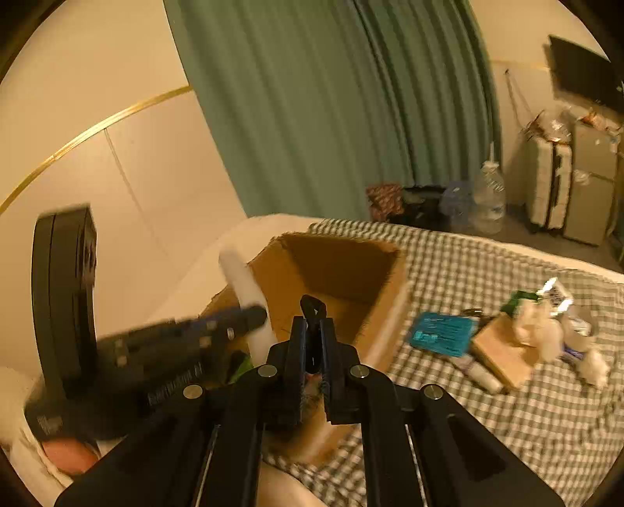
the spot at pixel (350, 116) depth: 126.1 centimeters
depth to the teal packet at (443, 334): 30.3 centimeters
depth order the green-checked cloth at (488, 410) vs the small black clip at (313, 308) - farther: the green-checked cloth
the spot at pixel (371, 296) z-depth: 36.0 centimeters
